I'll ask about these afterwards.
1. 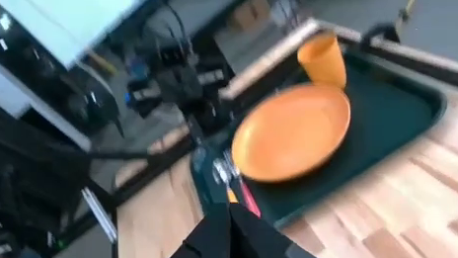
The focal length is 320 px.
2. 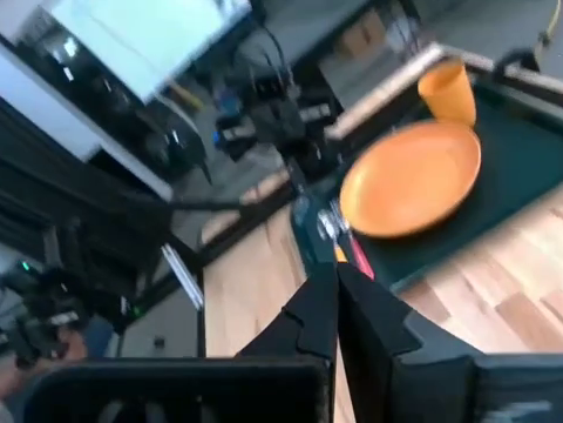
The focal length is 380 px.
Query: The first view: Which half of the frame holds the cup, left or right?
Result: Right.
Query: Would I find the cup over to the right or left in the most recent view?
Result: Right.
